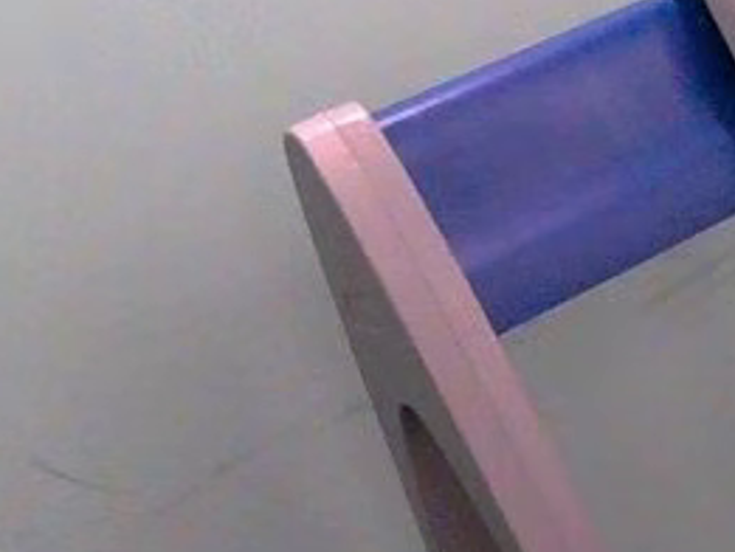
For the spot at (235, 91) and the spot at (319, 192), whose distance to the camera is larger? spot at (235, 91)
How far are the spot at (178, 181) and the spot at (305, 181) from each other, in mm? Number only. 114
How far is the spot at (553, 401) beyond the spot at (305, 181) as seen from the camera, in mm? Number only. 140
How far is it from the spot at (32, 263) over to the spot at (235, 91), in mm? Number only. 91
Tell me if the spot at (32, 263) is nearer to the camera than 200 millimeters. no
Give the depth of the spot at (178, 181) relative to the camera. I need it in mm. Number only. 397
